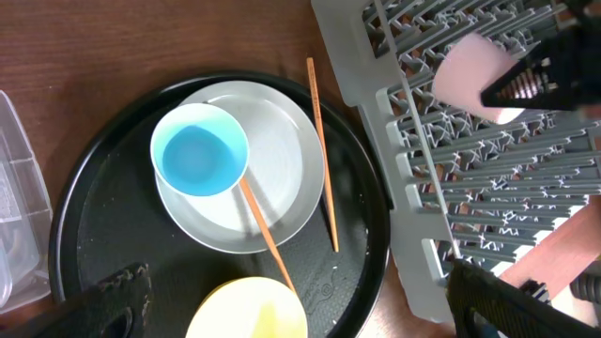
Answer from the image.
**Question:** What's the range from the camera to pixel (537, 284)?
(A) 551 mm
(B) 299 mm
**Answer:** A

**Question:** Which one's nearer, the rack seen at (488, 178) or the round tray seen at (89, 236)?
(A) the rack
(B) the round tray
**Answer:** B

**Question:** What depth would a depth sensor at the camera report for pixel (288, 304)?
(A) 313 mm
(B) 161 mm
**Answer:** A

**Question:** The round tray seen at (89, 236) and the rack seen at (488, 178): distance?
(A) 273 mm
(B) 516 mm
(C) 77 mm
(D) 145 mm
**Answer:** B

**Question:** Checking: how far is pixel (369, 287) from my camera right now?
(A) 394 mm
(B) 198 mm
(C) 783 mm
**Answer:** A

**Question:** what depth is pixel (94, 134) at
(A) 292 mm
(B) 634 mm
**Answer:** A

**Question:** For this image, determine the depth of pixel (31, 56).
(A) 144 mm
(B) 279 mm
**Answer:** B

